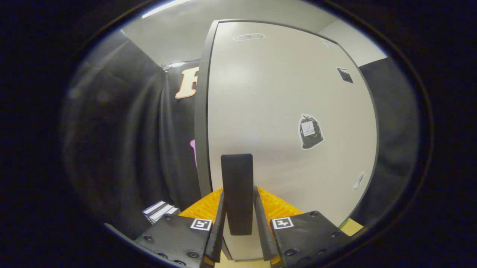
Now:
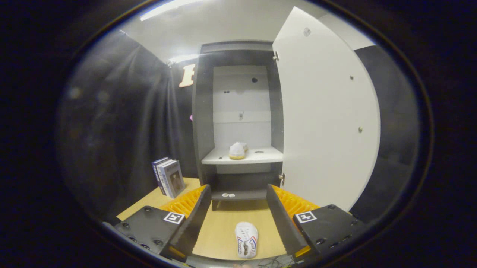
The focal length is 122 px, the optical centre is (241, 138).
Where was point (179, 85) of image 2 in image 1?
[176, 95]
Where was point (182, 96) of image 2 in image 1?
[179, 110]
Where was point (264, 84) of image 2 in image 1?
hidden
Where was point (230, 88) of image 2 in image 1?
hidden
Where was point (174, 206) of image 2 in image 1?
on the gripper
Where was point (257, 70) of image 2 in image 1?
hidden
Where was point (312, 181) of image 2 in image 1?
out of view
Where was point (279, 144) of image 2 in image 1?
hidden
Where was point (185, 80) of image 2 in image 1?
[183, 89]
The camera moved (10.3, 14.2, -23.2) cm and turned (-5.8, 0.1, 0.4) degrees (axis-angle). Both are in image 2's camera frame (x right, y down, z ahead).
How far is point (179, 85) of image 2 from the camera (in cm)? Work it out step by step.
Match in image 1: (176, 95)
Lens distortion: too large to triangulate
Depth ≈ 94.0 cm
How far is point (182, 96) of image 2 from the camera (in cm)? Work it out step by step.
Match in image 1: (179, 110)
Lens distortion: too large to triangulate
Depth ≈ 94.1 cm
